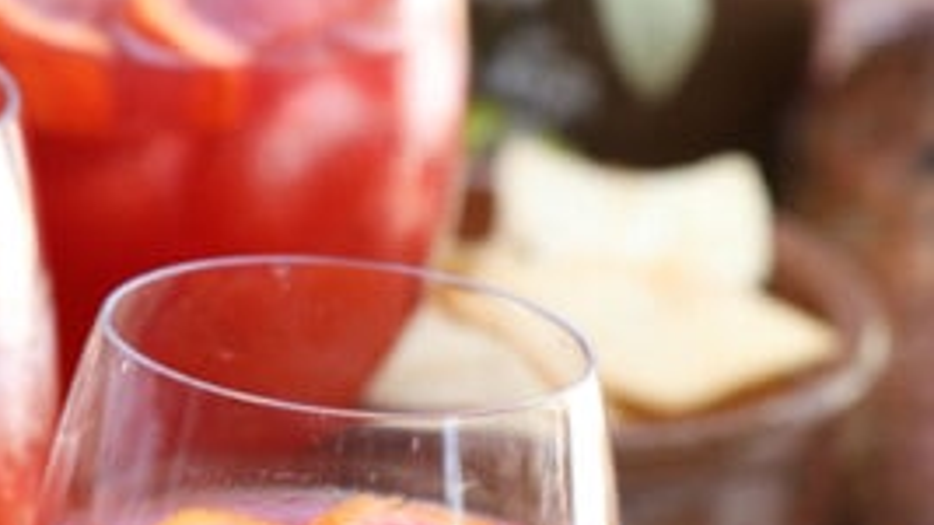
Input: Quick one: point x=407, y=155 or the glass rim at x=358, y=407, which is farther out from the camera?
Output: That's point x=407, y=155.
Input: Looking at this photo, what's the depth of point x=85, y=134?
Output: Roughly 86.4 cm from the viewpoint.
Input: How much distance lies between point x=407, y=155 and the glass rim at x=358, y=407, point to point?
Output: Roughly 20.7 cm in a straight line.
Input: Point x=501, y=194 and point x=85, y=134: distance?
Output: About 23.0 cm apart.
